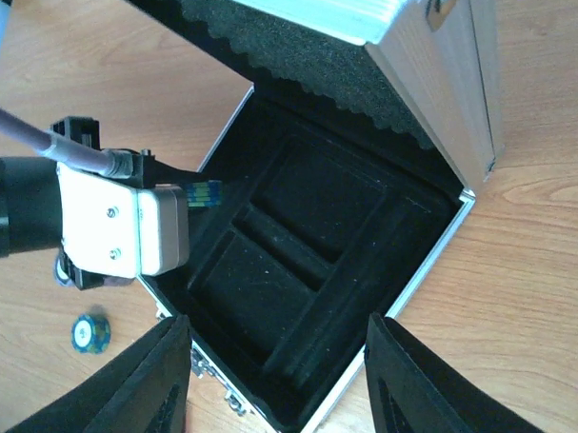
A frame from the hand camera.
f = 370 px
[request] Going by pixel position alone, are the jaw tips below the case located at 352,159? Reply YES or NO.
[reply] YES.
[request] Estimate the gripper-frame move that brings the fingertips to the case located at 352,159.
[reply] 0.057 metres right, 0.023 metres down and 0.206 metres forward.
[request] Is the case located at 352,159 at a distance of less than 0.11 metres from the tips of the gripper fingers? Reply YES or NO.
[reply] NO.
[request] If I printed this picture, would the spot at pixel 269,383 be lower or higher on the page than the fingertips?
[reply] Lower.
